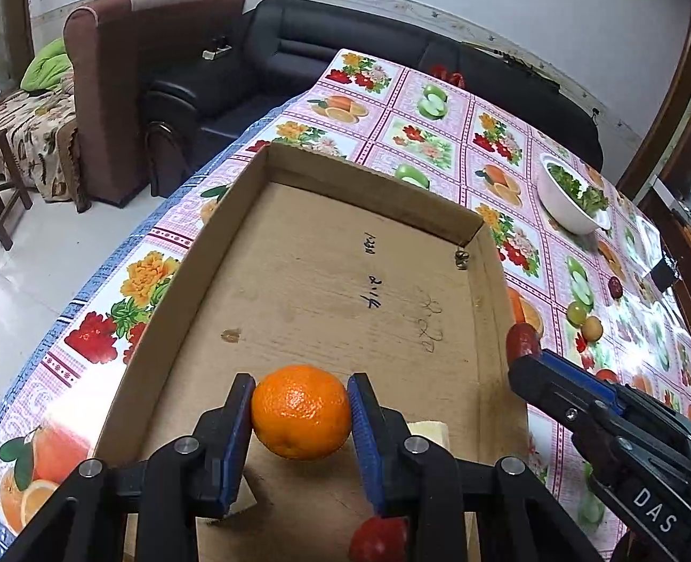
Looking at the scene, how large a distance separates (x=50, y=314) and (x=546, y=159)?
4.839 feet

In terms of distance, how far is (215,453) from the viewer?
7.1 centimetres

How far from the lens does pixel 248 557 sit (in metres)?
0.108

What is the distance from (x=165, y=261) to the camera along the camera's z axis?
198mm

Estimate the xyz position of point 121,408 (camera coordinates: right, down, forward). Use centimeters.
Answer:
(-9.5, 5.5, 10.9)

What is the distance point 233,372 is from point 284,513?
3.15 inches

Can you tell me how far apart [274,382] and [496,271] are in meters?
0.204

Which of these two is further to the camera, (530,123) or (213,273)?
(530,123)

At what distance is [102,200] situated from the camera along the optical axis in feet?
3.902

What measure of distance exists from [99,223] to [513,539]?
156.5 cm

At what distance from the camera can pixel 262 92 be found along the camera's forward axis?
1268mm

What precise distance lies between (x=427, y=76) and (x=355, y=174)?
371 mm

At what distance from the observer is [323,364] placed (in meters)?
0.184

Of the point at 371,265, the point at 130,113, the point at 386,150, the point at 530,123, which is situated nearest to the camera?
the point at 371,265

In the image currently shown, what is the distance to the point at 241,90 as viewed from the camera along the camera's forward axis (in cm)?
114.6

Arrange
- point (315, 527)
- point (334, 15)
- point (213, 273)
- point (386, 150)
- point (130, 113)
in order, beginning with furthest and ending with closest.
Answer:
point (334, 15) > point (130, 113) > point (386, 150) > point (213, 273) > point (315, 527)

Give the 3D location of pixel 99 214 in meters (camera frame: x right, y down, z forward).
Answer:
(-1.080, -0.319, 1.149)

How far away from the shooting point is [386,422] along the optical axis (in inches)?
3.56

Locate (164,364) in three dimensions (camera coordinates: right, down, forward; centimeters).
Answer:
(-9.3, 4.3, 14.8)

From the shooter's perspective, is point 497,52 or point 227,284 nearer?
point 227,284

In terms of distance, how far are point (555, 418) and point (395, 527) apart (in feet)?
0.273

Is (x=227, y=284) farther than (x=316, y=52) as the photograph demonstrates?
No

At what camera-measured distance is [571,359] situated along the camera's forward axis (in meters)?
0.257
